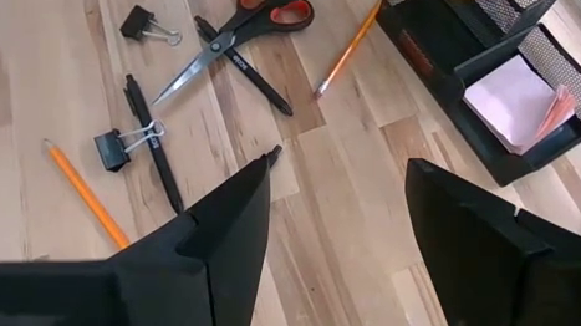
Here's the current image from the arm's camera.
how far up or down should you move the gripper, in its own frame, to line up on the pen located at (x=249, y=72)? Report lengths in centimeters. Down: 5.0 centimeters.
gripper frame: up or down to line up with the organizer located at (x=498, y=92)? Down.
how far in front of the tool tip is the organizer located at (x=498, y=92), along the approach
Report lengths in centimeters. 25.1 centimeters.
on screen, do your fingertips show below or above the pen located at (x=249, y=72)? Below.
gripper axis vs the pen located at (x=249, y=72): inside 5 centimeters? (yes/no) No.
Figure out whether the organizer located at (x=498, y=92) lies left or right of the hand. Right.
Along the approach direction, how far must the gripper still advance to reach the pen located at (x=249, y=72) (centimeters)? 27.0 centimeters.
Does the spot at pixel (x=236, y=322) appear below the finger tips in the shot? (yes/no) Yes.
